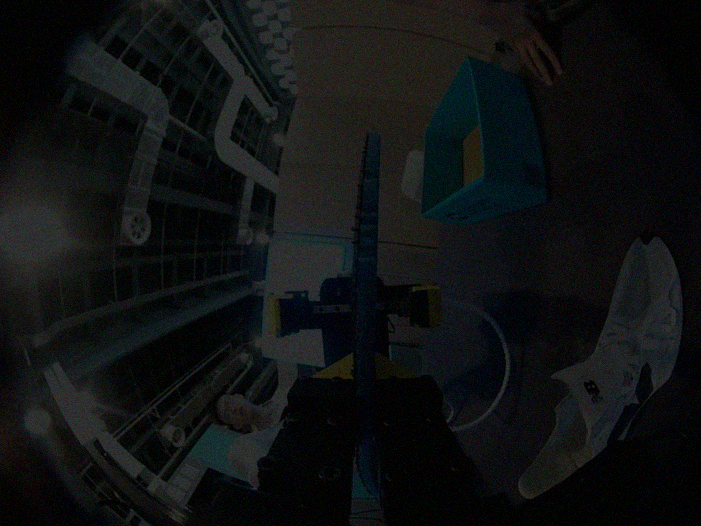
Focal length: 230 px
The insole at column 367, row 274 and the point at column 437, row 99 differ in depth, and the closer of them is the insole at column 367, row 274.
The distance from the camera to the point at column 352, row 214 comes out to 6.4 feet.
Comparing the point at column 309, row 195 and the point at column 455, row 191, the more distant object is the point at column 309, row 195.
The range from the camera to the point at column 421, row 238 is 6.6 feet.
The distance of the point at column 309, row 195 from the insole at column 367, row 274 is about 6.6 feet.
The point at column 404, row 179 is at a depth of 5.9 feet.
